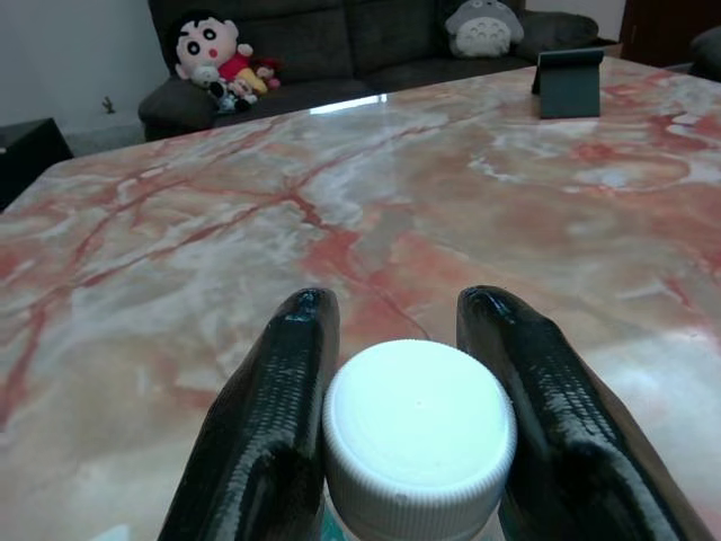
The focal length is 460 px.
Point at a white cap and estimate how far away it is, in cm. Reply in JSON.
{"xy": [419, 423], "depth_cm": 6.4}
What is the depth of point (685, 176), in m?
0.381
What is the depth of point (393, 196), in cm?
41.8
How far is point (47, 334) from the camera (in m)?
0.321
